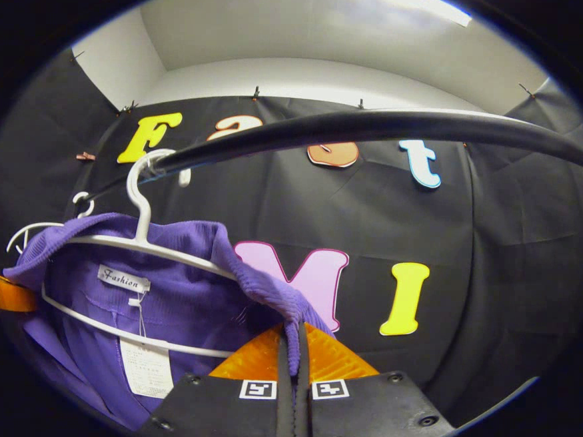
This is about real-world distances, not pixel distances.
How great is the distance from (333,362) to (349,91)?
5.476ft

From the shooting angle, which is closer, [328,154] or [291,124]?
[291,124]

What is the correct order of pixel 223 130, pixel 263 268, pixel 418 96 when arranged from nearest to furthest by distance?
pixel 263 268 < pixel 223 130 < pixel 418 96

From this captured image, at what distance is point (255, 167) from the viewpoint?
0.708m

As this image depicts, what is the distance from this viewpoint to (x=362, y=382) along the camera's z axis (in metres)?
0.059

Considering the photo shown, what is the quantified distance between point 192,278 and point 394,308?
0.656 meters

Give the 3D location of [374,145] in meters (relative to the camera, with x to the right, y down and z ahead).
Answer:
(0.329, -0.332, 0.761)

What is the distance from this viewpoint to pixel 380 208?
0.684 m

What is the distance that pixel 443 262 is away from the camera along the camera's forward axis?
63.5 centimetres

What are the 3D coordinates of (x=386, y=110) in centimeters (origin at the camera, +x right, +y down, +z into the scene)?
(4.3, -5.6, 7.9)

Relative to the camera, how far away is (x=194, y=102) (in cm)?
81.7

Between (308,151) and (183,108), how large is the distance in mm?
661

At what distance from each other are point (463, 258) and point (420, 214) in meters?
0.293

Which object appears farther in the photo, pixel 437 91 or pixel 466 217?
pixel 437 91

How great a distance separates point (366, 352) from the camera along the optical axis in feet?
1.761

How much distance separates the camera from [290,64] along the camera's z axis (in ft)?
4.518

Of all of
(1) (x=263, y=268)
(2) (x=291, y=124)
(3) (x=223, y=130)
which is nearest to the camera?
(2) (x=291, y=124)

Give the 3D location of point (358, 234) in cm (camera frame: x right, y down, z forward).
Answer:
(21.2, 5.6, 65.5)

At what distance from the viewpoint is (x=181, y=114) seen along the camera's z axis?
78.7cm

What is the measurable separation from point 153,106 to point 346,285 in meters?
1.293

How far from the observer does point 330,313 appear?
0.580 m

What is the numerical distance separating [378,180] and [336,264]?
1.215 ft
